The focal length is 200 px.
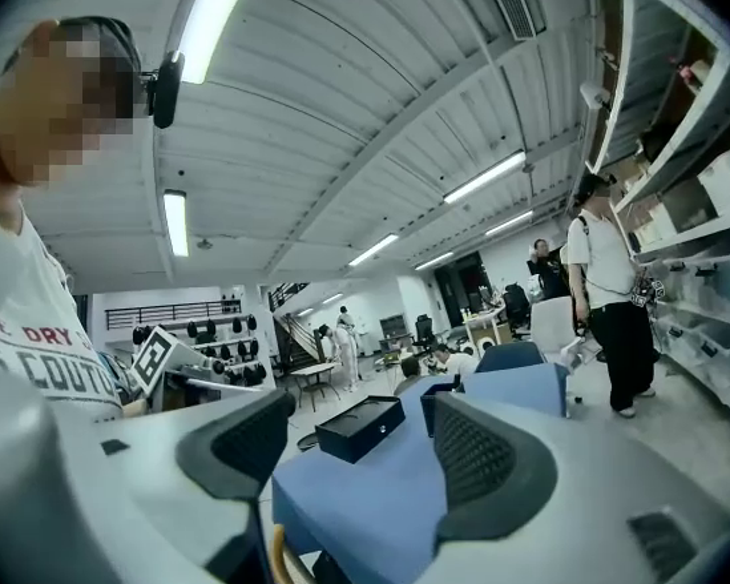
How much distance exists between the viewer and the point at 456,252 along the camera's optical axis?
484.6 centimetres

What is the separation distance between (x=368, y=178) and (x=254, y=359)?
3.298 m

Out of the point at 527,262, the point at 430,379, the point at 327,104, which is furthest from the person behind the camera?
the point at 527,262

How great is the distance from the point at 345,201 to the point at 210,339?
9.605 feet

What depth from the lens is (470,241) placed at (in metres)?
4.658

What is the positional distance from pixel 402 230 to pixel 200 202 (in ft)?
11.207

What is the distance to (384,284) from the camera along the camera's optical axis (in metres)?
4.877

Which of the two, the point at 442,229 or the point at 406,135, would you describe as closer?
the point at 406,135

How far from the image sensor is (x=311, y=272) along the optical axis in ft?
14.781

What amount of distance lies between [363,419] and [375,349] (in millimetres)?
4625

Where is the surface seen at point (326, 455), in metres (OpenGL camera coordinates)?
(-0.103, -0.450, -0.456)

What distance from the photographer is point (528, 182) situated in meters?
2.980

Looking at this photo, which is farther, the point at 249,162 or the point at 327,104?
the point at 249,162

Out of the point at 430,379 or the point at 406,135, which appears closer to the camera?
the point at 430,379

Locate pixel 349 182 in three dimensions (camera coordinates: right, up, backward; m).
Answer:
(-0.171, 1.202, -2.036)

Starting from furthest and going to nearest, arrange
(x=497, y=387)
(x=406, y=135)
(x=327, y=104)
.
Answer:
(x=406, y=135)
(x=327, y=104)
(x=497, y=387)

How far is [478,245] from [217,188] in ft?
17.475

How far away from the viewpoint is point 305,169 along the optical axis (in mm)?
1903

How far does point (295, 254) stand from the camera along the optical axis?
3.680 m

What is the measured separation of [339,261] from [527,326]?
179.32 inches

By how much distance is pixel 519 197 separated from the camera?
11.820 feet

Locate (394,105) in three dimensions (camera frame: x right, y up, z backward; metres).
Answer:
(0.275, 1.672, -1.404)

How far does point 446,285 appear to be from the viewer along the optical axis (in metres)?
5.216
